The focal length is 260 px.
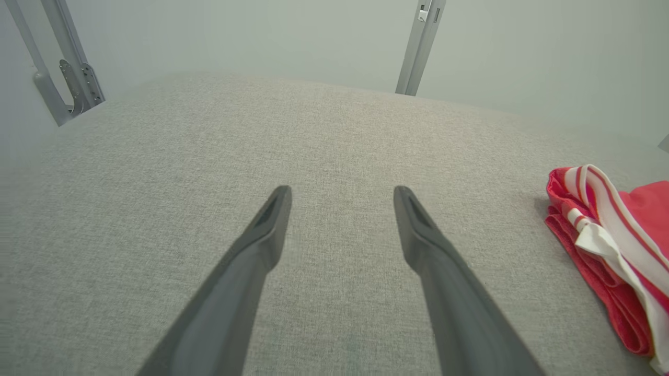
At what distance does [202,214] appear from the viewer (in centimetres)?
20.2

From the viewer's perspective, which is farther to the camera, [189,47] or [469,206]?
[189,47]

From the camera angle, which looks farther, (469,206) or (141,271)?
(469,206)

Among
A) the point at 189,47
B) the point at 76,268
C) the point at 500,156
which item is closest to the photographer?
the point at 76,268

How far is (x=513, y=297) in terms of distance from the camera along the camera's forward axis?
184mm

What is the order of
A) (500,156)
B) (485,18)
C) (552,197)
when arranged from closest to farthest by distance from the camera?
(552,197) → (500,156) → (485,18)

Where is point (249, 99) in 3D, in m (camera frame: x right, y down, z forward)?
(-0.124, -0.114, 0.363)

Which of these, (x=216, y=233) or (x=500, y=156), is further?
(x=500, y=156)

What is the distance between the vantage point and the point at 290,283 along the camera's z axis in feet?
0.573

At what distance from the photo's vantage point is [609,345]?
0.169 m

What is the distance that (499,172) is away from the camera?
28.8cm

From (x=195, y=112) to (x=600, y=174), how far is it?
0.430 m

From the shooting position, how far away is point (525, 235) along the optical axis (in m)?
0.224

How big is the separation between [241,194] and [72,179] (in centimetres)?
15.2

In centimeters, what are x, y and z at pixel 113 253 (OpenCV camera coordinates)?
(-15.5, 5.2, 17.1)

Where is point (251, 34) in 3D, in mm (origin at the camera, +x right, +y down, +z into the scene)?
(-238, -411, 715)

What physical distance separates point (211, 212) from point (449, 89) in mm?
816

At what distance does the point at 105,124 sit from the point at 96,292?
0.228 meters

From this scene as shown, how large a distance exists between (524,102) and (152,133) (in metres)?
0.996

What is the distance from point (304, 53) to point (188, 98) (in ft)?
1.564

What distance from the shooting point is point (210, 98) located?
14.13 inches

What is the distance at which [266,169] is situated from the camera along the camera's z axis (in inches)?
9.73

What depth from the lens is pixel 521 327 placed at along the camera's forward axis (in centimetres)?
17.2
